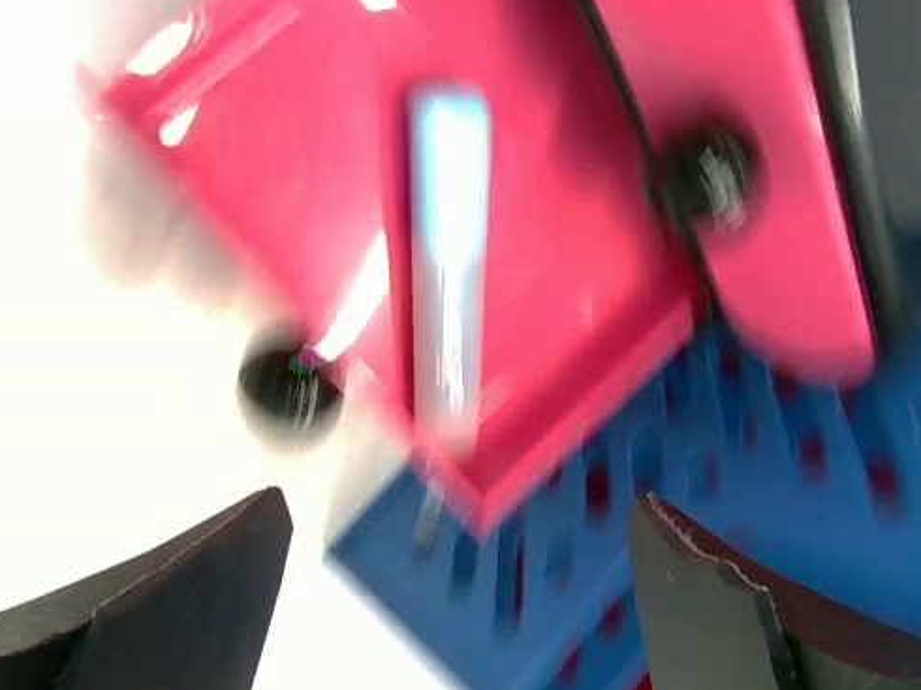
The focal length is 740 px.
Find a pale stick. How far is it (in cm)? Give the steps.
Pixel: (450, 228)
Edges: (448, 87), (448, 448)
Span in the image = 448 - 87 = 361 px
True span ≈ 11.6 cm
Depth = focal length * true span / span in the image = 740 * 11.6 / 361 = 23.8 cm
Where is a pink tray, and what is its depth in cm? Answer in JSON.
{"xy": [525, 209], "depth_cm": 25.8}
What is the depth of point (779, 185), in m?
0.184
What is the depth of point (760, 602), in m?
0.088
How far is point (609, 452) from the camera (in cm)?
29.6
